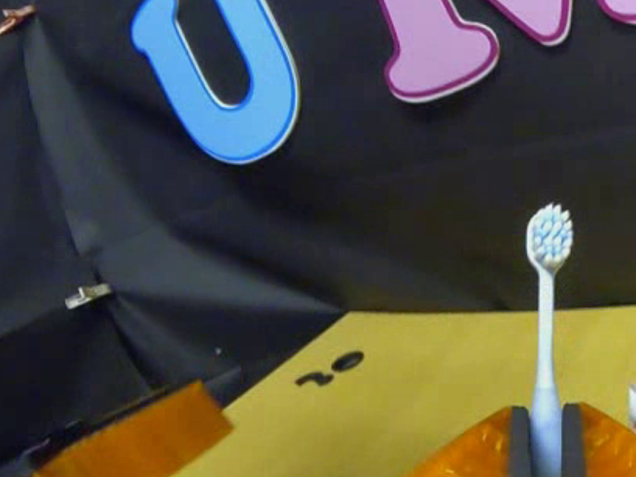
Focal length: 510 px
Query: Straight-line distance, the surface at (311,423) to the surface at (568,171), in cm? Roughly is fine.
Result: around 45 centimeters
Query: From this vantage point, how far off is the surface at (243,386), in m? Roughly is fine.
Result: around 0.98 meters
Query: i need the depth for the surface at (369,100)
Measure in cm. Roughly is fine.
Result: around 48 centimeters
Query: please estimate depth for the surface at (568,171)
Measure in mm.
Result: around 397 millimeters
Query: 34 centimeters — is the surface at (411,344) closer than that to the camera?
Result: nope
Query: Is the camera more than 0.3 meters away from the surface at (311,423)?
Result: yep
